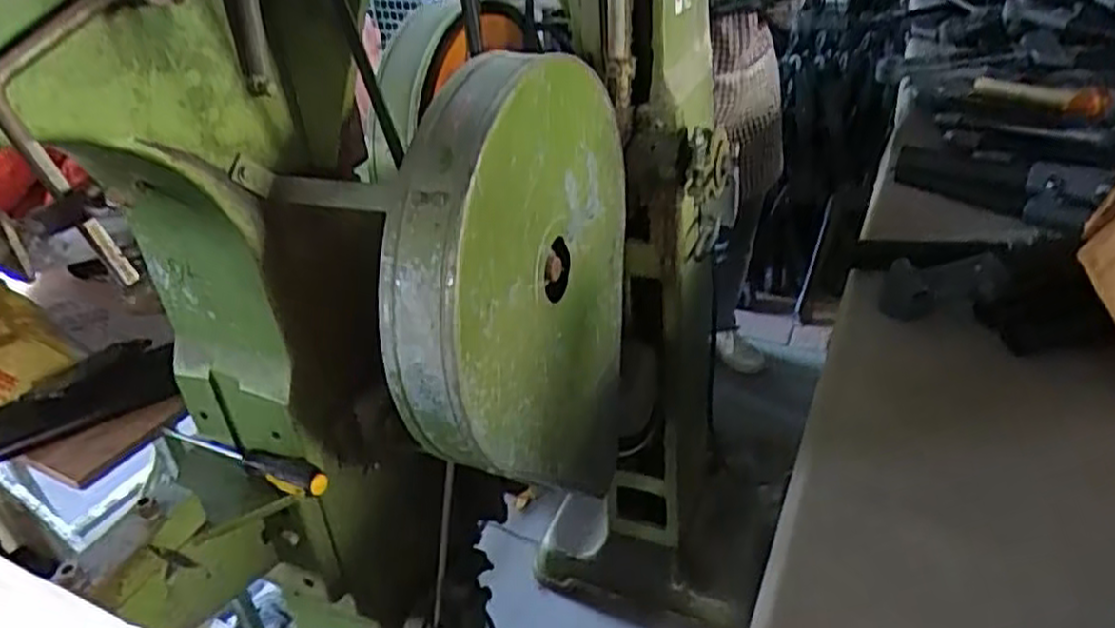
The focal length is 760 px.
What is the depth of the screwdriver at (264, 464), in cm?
80.5
